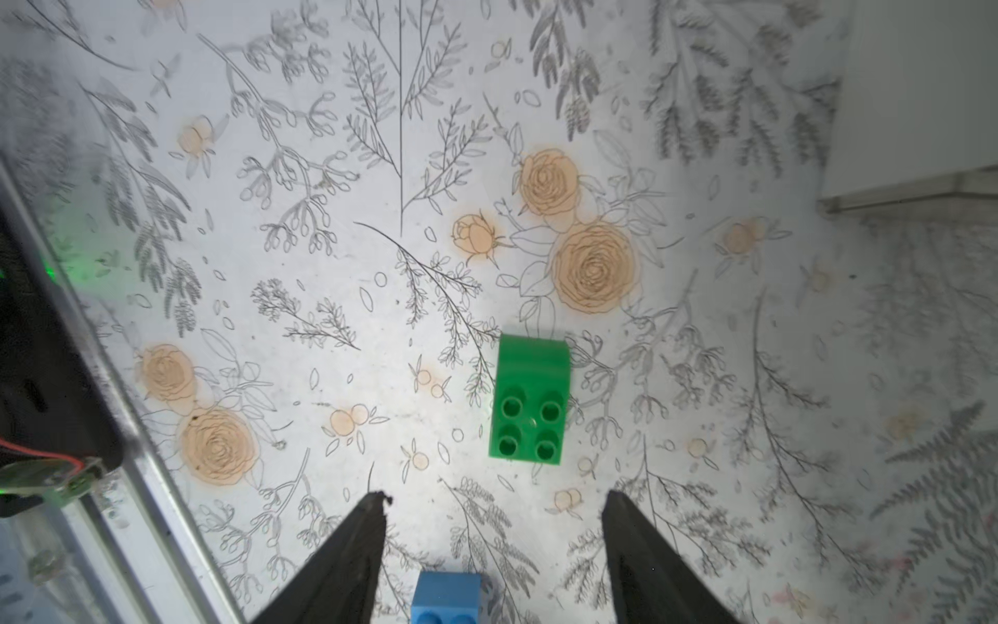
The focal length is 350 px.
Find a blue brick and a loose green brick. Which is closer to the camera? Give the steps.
Blue brick: at (446, 597), depth ≈ 16.8 cm
Loose green brick: at (531, 401), depth ≈ 14.5 cm
Comparison: 14.5 < 16.8
Answer: loose green brick
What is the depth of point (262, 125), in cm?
15.6
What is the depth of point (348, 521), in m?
0.081
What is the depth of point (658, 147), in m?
0.153
